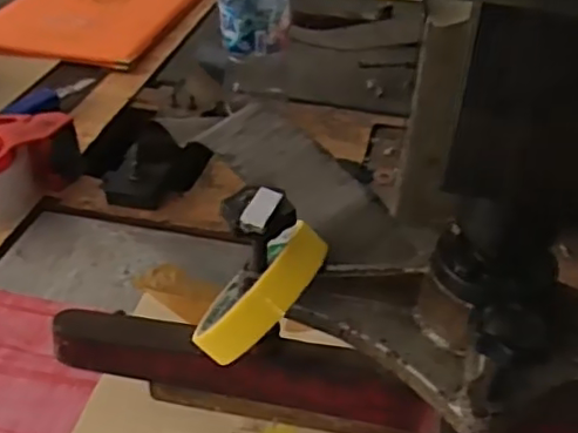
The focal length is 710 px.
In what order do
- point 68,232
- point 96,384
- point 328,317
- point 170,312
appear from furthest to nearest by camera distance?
point 68,232, point 170,312, point 96,384, point 328,317

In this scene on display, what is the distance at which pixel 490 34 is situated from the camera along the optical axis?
0.27m

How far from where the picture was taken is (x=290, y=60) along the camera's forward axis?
899 millimetres

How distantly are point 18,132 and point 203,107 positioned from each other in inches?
8.28

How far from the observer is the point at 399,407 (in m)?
0.41

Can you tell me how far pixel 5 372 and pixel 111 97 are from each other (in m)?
0.44

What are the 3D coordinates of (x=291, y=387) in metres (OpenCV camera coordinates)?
(0.001, 0.102, 0.415)

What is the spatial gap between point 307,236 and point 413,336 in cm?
7.7

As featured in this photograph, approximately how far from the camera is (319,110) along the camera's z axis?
2.863 feet

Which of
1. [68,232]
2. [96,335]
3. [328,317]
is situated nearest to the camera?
[328,317]

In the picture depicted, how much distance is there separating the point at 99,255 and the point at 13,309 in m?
0.09

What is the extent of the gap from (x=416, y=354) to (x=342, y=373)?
3.00 inches

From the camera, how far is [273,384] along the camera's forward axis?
1.358 feet

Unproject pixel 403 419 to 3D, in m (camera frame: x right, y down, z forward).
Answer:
(0.068, 0.121, 0.411)

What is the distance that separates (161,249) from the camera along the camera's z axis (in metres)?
0.64

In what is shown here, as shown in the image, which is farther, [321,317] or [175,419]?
[175,419]

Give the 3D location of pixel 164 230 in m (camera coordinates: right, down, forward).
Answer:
(-0.116, 0.014, 0.661)

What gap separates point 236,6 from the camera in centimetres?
70.5

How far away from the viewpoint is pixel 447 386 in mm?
329

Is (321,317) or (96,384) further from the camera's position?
(96,384)

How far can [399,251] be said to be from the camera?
1.421ft

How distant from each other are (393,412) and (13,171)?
42.9 centimetres

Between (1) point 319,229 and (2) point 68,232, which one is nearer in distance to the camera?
(1) point 319,229
